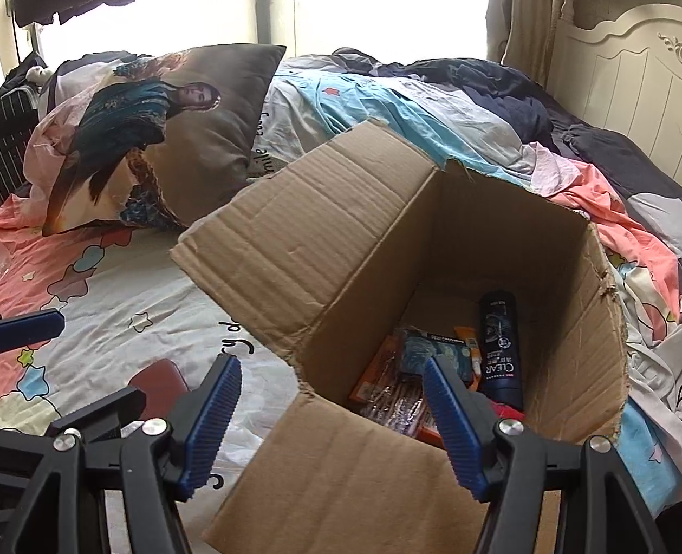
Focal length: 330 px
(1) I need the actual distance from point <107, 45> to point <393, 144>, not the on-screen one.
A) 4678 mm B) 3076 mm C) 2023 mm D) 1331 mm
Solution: D
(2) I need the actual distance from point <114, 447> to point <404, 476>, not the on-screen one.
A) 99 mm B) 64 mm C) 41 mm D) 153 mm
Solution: A
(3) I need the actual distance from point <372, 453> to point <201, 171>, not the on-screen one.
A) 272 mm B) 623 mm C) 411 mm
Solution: C
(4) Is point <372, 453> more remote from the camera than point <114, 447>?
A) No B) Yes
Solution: B
